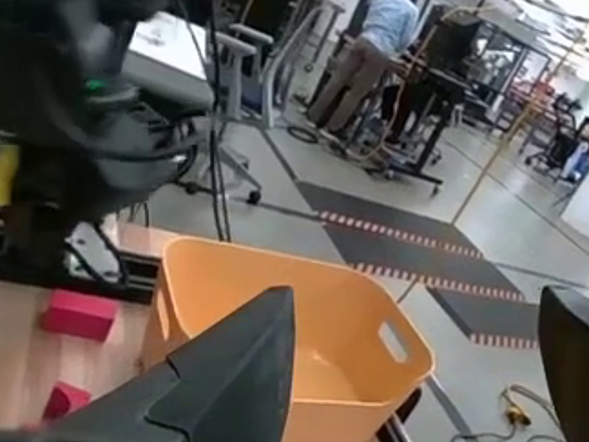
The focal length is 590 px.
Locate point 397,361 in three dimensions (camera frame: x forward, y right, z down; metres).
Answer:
(0.637, 0.114, 0.154)

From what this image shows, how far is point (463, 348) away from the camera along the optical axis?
2963 millimetres

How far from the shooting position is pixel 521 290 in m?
4.109

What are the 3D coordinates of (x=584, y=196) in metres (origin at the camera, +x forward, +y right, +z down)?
(5.051, 2.623, -0.220)

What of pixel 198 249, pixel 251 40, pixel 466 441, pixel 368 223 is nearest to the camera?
pixel 198 249

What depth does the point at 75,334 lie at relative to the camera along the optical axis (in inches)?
23.92

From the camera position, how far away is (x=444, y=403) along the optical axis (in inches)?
96.27

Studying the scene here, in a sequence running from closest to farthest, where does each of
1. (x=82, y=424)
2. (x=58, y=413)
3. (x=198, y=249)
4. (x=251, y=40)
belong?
(x=82, y=424) < (x=58, y=413) < (x=198, y=249) < (x=251, y=40)

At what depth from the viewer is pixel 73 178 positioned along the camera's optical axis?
397mm

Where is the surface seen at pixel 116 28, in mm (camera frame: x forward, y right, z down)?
(350, -101, -112)

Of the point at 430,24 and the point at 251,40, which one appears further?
the point at 430,24

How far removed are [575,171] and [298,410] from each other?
563.9 cm

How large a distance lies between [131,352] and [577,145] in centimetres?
564.7

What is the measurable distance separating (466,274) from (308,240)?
1.253 m

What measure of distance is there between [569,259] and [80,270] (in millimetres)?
5208

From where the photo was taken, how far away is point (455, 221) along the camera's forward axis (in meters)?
4.893

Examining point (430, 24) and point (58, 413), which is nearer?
point (58, 413)

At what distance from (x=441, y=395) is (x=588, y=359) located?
101.26 inches

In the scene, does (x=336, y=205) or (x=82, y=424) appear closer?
(x=82, y=424)

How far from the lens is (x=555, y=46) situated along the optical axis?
206.71 inches

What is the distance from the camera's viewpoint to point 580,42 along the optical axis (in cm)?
511.7

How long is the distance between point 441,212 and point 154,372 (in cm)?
508.3

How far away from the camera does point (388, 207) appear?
449.1cm
